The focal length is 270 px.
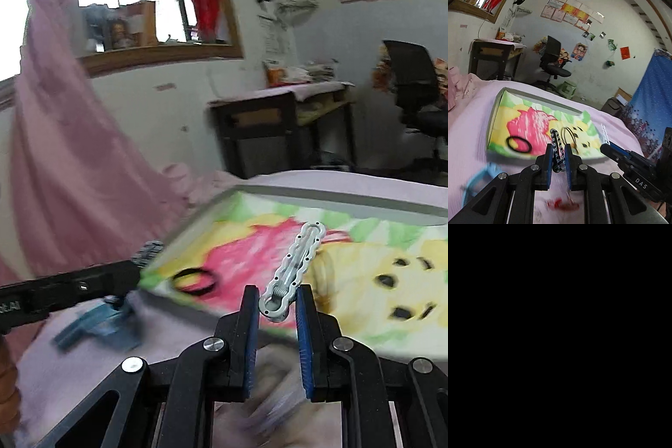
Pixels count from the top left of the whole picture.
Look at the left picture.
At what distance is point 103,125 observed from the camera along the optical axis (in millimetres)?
596

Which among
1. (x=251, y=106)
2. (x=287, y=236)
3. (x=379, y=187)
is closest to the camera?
(x=287, y=236)

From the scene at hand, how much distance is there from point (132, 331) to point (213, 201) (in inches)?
9.11

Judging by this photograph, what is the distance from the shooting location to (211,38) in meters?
1.072

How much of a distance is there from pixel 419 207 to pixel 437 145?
4.898 ft

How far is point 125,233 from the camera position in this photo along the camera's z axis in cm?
64.3

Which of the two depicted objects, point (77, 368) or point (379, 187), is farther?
point (379, 187)

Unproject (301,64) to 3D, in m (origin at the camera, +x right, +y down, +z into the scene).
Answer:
(0.558, -1.267, 1.756)

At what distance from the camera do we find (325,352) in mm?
72

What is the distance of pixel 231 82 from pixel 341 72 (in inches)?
40.69

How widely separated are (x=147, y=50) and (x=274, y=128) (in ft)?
1.912

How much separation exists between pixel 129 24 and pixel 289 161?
84.9 cm

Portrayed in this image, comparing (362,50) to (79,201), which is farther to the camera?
(362,50)

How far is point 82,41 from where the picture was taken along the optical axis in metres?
0.610

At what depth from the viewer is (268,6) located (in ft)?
4.438

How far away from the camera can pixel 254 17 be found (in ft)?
4.133

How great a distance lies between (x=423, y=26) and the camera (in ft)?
3.414

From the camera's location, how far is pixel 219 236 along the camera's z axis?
360 mm

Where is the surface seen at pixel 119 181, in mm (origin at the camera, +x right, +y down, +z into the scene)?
(-270, -107, 638)

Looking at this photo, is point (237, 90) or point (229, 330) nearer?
point (229, 330)

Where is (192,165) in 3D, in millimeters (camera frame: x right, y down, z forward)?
(-133, -232, 1047)

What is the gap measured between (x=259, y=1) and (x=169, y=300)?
1829mm

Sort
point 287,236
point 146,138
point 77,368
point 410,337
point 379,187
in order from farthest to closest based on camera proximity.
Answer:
point 146,138, point 379,187, point 287,236, point 77,368, point 410,337
